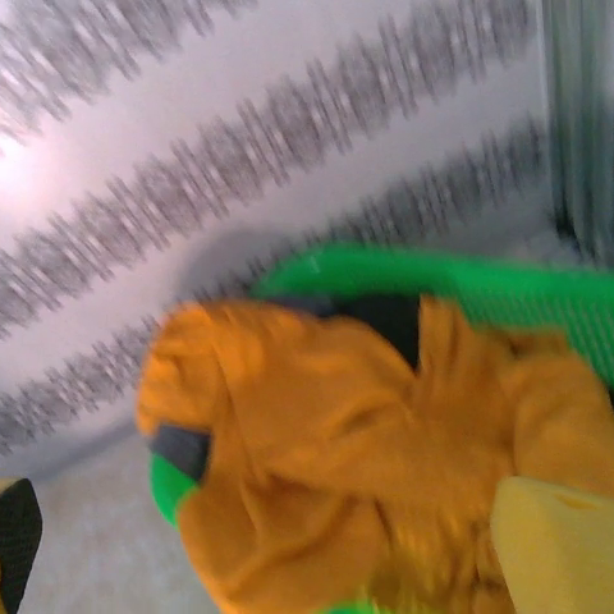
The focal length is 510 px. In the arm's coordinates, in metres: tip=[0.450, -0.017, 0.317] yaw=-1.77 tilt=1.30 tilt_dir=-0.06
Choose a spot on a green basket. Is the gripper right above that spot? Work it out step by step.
Green basket: at (613, 316)
Spot straight below the gripper: below the image
Offset right in the image ≈ 0.141 m
Offset up in the image ≈ 0.180 m
Image right, in the arm's axes = (cos(yaw), sin(yaw)) = (cos(-1.77), sin(-1.77)) = (-0.198, -0.980)
Image up, in the arm's axes = (-sin(yaw), cos(yaw)) = (0.980, -0.198)
Move = offset right * image right + offset up * image up = 0.141 * (-0.198, -0.980) + 0.180 * (0.980, -0.198) = (0.148, -0.174) m
Goal = tip + move = (0.450, -0.017) + (0.148, -0.174) = (0.598, -0.191) m
Length of the move = sqrt(0.148^2 + (-0.174)^2) = 0.228 m
Lined up (within 0.02 m)? 0.228 >= 0.02, so no
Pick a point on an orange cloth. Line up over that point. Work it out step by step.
Orange cloth: at (357, 466)
Spot straight below the gripper: below the image
Offset right in the image ≈ -0.032 m
Offset up in the image ≈ 0.118 m
Image right, in the arm's axes = (cos(yaw), sin(yaw)) = (cos(-1.77), sin(-1.77)) = (-0.198, -0.980)
Image up, in the arm's axes = (-sin(yaw), cos(yaw)) = (0.980, -0.198)
Move = offset right * image right + offset up * image up = -0.032 * (-0.198, -0.980) + 0.118 * (0.980, -0.198) = (0.122, 0.008) m
Goal = tip + move = (0.450, -0.017) + (0.122, 0.008) = (0.572, -0.009) m
Length of the move = sqrt(0.122^2 + 0.008^2) = 0.122 m
Already lined up (within 0.02 m)? 0.122 >= 0.02, so no
